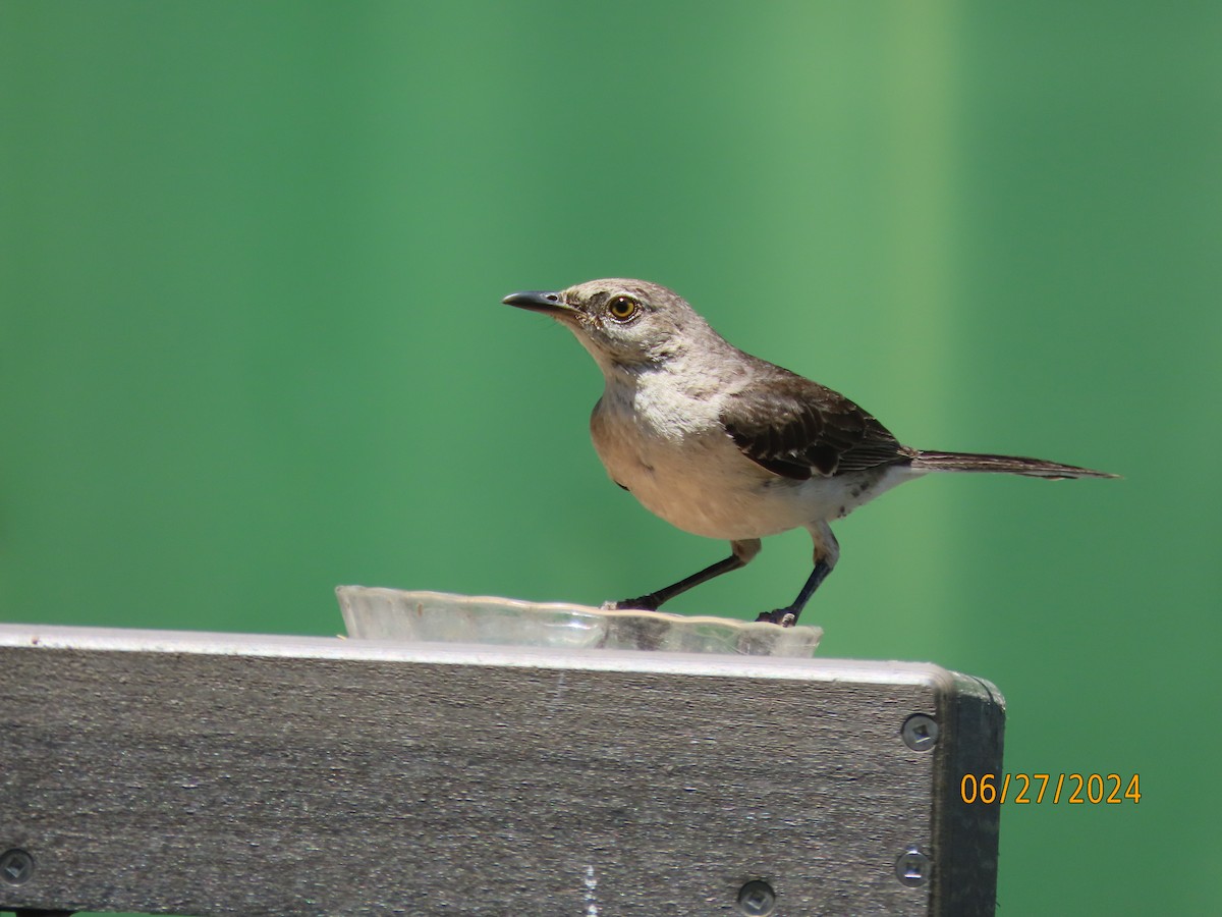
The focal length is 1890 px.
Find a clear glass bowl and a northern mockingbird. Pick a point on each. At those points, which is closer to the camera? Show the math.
Clear glass bowl: pixel (558, 626), depth ~ 43.5 cm
Northern mockingbird: pixel (734, 430), depth ~ 55.5 cm
Compare the depths: 43.5 < 55.5
Closer to the camera: clear glass bowl
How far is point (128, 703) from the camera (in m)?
0.376
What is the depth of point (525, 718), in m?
0.376
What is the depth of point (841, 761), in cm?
37.5
